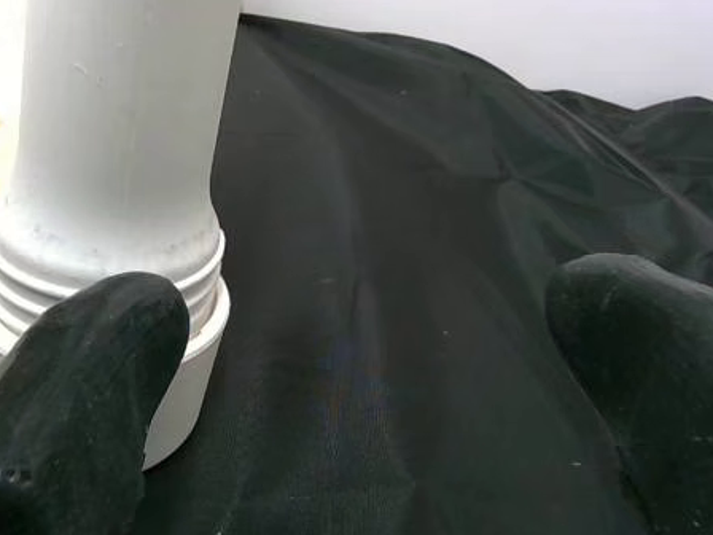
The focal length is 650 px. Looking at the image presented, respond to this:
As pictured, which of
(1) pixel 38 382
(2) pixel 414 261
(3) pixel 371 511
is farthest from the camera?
(2) pixel 414 261

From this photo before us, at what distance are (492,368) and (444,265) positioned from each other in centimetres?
6.2

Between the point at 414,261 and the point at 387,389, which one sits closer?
the point at 387,389

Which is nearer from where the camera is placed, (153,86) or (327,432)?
(153,86)

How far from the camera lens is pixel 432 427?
0.17m

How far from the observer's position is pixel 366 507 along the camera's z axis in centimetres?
14.6

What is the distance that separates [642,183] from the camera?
44.6 cm

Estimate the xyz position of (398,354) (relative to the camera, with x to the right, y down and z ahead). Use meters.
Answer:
(0.012, 0.026, 0.198)

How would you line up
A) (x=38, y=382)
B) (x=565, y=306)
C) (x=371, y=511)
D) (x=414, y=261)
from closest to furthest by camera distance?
(x=38, y=382) → (x=565, y=306) → (x=371, y=511) → (x=414, y=261)

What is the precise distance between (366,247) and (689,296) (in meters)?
0.18

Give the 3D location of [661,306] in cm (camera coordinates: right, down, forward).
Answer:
(3.6, 0.4, 8.0)

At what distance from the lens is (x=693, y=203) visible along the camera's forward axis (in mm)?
451

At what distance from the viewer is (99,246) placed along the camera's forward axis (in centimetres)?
11.1

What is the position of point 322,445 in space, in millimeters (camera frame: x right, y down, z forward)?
(-8, 42, 158)

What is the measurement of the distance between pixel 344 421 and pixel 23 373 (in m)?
0.11

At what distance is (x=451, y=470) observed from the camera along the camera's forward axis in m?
0.16

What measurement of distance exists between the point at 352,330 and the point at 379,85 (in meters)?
0.33

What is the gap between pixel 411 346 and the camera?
203mm

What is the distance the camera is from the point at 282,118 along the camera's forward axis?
14.03 inches

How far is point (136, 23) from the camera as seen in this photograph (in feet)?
0.31

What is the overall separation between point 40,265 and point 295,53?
433mm

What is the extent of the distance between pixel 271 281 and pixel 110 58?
0.12 meters

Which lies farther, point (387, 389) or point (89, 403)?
point (387, 389)
